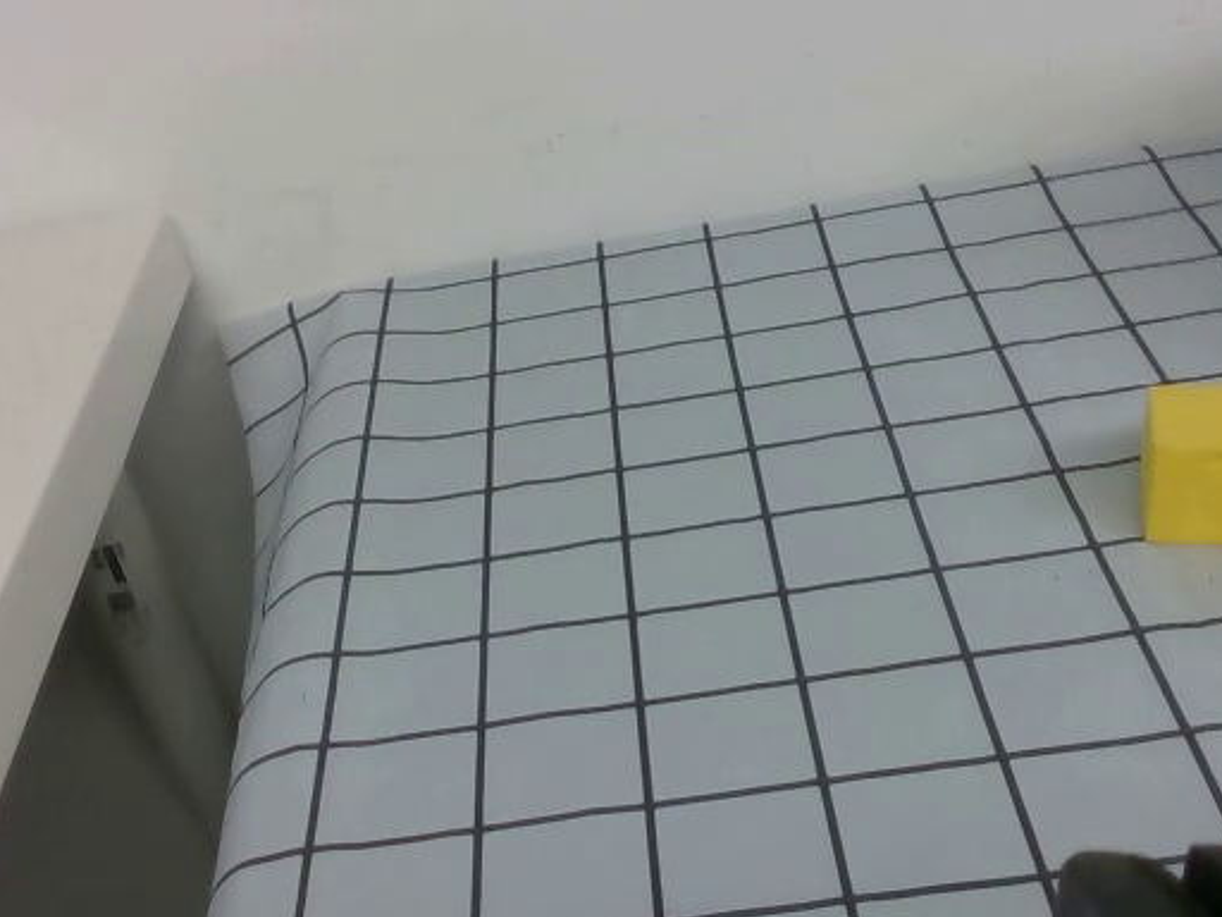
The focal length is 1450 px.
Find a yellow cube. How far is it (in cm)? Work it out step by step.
Location: (1211, 471)
Edge pixels: (1212, 385), (1212, 543)
Size in the image = 543 - 385 = 158 px
Real size ≈ 5.0 cm
Distance = focal length · real size / size in the image = 1450 · 5.0 / 158 = 45.9 cm
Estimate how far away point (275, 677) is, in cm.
49.1
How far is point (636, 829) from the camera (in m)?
0.413
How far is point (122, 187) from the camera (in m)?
0.675
